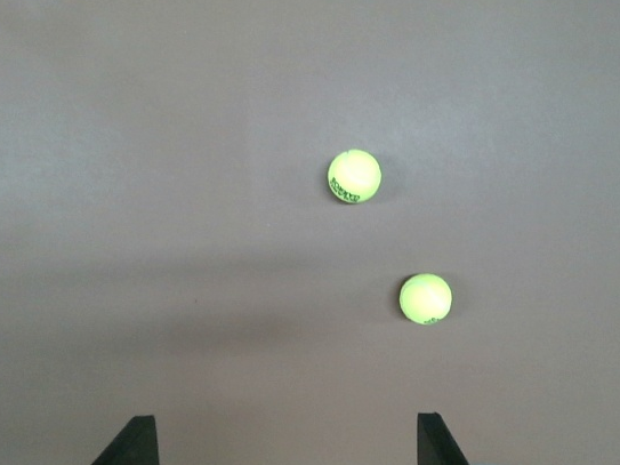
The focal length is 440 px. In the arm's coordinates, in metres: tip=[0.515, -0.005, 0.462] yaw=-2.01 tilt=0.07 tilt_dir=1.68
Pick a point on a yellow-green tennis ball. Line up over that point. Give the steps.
Yellow-green tennis ball: at (353, 176)
Going straight down, the gripper lands at: (325, 253)
Offset right in the image ~ 0.037 m
Offset up in the image ~ 0.104 m
Image right, in the arm's axes = (cos(yaw), sin(yaw)) = (cos(-2.01), sin(-2.01)) = (-0.425, -0.905)
Image up, in the arm's axes = (-sin(yaw), cos(yaw)) = (0.905, -0.425)
Move = offset right * image right + offset up * image up = 0.037 * (-0.425, -0.905) + 0.104 * (0.905, -0.425) = (0.078, -0.078) m
Goal = tip + move = (0.515, -0.005) + (0.078, -0.078) = (0.593, -0.083) m
Distance to move = sqrt(0.078**2 + (-0.078)**2) = 0.110 m
Lined up before the move (within 0.02 m)? 0.110 >= 0.02, so no
